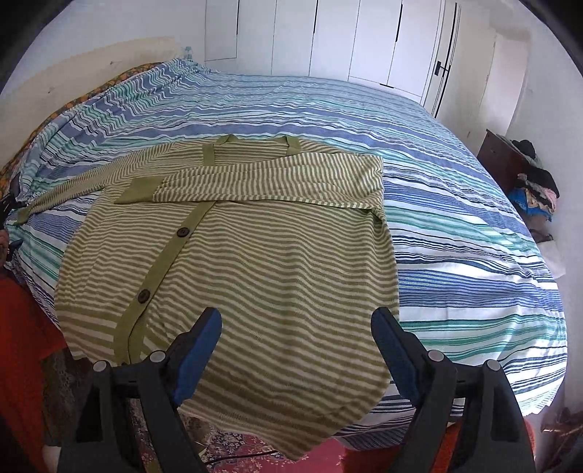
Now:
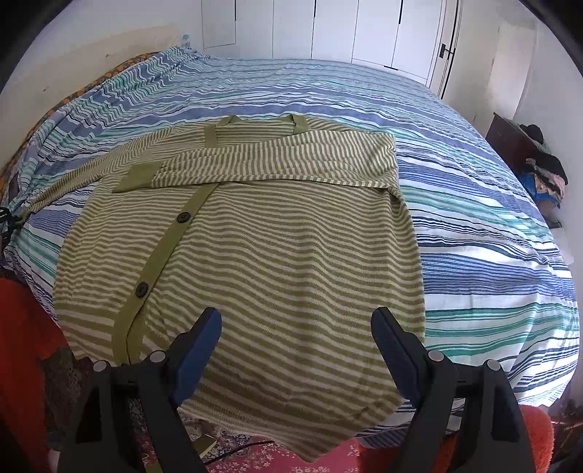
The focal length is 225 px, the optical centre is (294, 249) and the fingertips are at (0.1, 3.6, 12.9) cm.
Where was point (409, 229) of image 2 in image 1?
[389, 247]
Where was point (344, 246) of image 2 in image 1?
[327, 263]
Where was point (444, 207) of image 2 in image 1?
[426, 226]
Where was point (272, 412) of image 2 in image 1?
[259, 408]
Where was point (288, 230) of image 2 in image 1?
[277, 248]
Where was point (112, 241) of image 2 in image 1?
[115, 250]
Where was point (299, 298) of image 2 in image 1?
[284, 308]
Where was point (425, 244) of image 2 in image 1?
[404, 261]
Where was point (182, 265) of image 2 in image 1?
[181, 276]
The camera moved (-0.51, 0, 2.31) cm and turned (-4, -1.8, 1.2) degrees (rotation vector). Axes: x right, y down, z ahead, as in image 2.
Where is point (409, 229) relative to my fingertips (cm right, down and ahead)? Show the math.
Match in image 1: (389, 247)
Lens distortion: too large to triangulate
Depth by eye ≈ 20.9 cm
Right of the camera ≈ 11.8 cm
Down from the camera ≈ -2.1 cm
From the fingertips = (right, down, depth) - fingertips = (11.8, -2.1, 20.9) - (0.1, 3.6, 12.9) = (11.7, -5.7, 8.0) cm
Between the fingers? no
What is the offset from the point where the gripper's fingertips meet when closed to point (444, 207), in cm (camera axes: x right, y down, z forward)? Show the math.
Match in image 1: (426, 226)
Lens distortion: too large to triangulate
Depth by eye ≈ 25.2 cm
Right of the camera ≈ 20.4 cm
Down from the camera ≈ -5.7 cm
From the fingertips = (right, down, depth) - fingertips = (20.4, -5.7, 25.2) - (0.1, 3.6, 12.9) = (20.3, -9.3, 12.3) cm
Between the fingers? no
